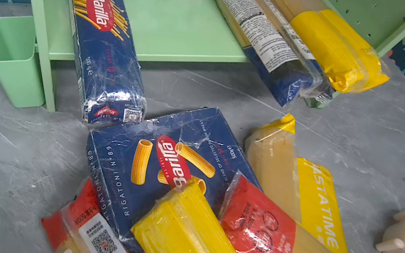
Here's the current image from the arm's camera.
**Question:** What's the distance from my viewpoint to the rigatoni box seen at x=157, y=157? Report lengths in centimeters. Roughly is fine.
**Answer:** It's about 34 centimeters away.

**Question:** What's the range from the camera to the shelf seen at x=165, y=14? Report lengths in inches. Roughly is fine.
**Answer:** About 16 inches from the camera.

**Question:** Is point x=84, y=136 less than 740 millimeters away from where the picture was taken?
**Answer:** Yes.

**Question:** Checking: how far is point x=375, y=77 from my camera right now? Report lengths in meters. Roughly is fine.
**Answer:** It's roughly 0.42 meters from the lens.

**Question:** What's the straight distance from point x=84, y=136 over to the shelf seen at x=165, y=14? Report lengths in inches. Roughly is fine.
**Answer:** Estimated: 8 inches.

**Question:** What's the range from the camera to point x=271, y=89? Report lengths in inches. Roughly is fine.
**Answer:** Estimated at 15 inches.

